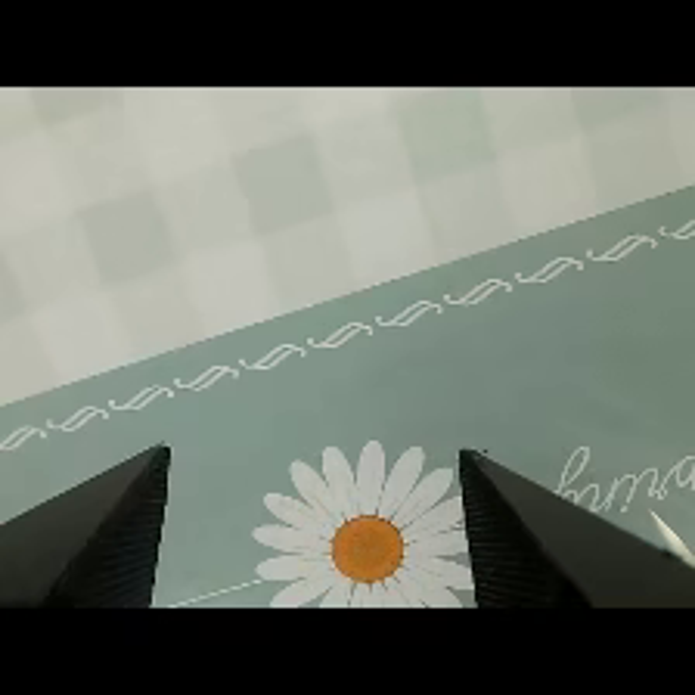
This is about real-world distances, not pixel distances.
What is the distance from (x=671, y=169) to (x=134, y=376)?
27.4 cm

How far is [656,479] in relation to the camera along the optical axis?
379 mm

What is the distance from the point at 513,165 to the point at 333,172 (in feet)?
0.27

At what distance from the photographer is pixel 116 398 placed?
0.37 m

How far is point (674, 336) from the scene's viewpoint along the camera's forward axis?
36.3 centimetres

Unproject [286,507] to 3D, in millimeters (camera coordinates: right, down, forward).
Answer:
(-19, 76, 385)

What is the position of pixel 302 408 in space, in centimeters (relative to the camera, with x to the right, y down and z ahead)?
(-1.1, 2.4, 37.4)

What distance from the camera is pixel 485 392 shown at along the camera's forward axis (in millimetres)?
371

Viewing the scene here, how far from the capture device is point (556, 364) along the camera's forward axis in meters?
0.37

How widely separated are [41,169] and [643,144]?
27.9 centimetres

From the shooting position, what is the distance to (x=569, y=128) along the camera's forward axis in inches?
13.43

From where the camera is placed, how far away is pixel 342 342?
36.7cm

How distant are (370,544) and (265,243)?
0.539ft

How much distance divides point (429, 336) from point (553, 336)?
6.1 cm

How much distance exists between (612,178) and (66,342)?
27.3 centimetres

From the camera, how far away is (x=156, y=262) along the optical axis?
358 millimetres

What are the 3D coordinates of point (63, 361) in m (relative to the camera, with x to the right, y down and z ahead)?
(-0.129, 0.001, 0.371)

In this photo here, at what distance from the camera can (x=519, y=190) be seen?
34.8 cm
